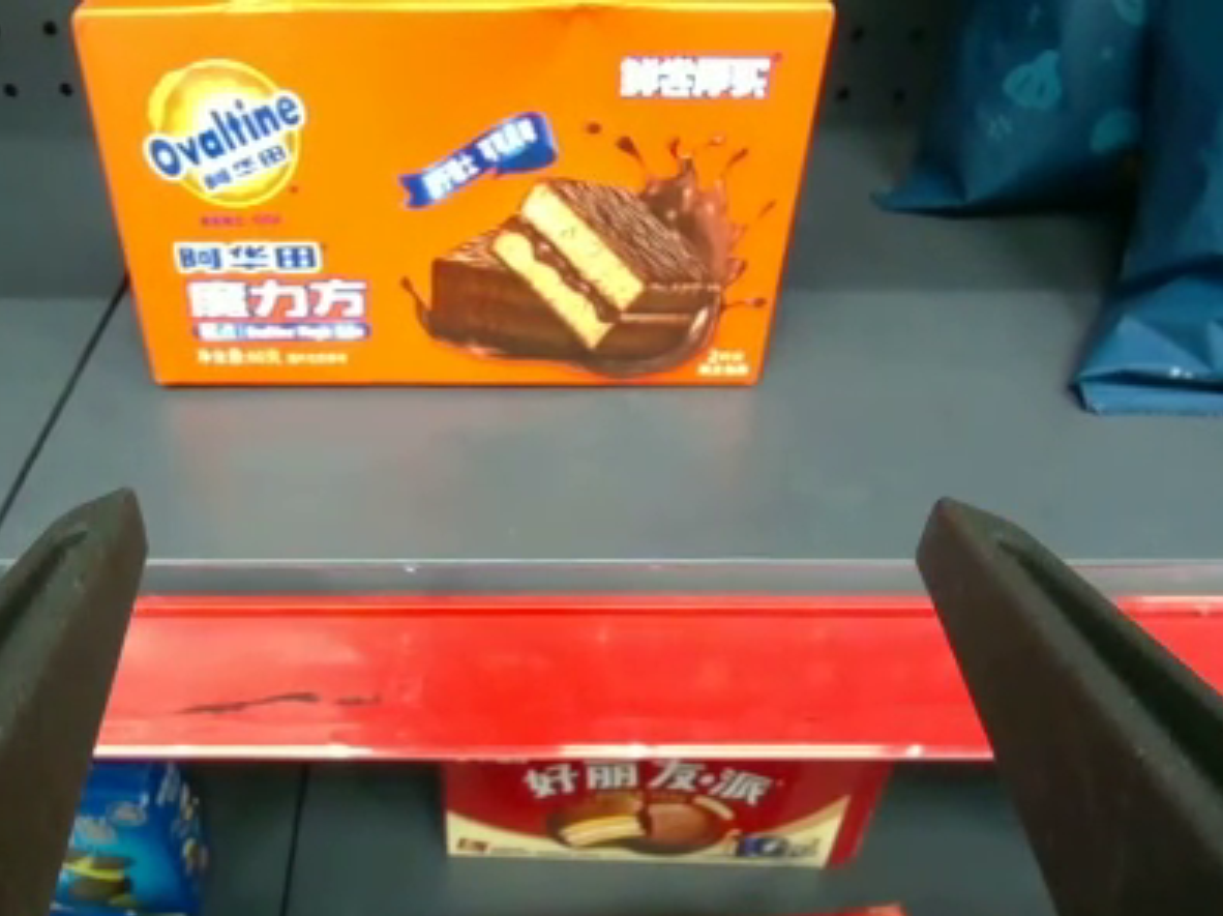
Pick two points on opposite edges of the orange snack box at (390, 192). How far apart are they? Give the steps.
True size: about 18.5 cm
Endpoints: (110, 192), (796, 192)
Size in the image = 796 - 110 = 686 px
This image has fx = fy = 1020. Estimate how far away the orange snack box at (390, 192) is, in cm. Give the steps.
Depth = focal length * true size / size in the image = 1020 * 18.5 / 686 = 27.5 cm
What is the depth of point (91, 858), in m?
0.569
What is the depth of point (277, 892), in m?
0.637
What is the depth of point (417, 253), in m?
0.281
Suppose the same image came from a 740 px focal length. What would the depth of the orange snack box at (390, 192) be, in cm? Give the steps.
Depth = focal length * true size / size in the image = 740 * 18.5 / 686 = 20.0 cm
